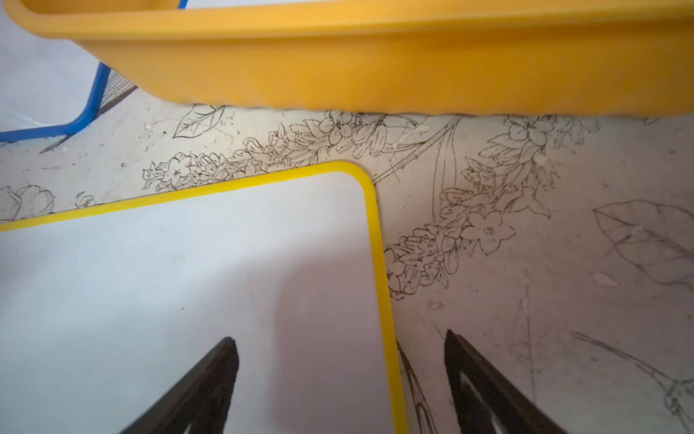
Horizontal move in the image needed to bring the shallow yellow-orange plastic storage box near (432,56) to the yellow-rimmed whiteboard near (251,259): left.
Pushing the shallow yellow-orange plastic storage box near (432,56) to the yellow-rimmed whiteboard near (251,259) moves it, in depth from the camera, farther
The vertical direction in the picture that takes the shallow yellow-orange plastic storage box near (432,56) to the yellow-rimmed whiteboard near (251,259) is down.
